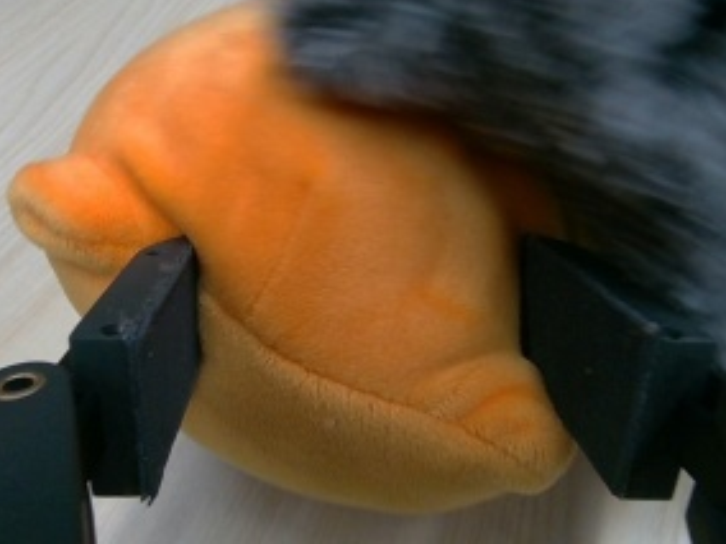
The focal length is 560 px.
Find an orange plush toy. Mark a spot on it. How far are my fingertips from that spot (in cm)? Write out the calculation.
Where the fingertips would meet: pixel (362, 269), depth ≈ 11.2 cm
Orange plush toy: pixel (369, 399), depth ≈ 8.5 cm
Ahead = object depth - fingertip depth = 8.5 - 11.2 = -2.7 cm
Right of the fingertips ≈ -0.2 cm
Down from the fingertips ≈ 1.8 cm
Straight-line distance = √(ahead² + right² + down²) = √((-2.7)² + (-0.2)² + 1.8²) = 3.3 cm
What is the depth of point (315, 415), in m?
0.086
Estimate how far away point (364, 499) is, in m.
0.094
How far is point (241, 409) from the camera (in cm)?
9.3
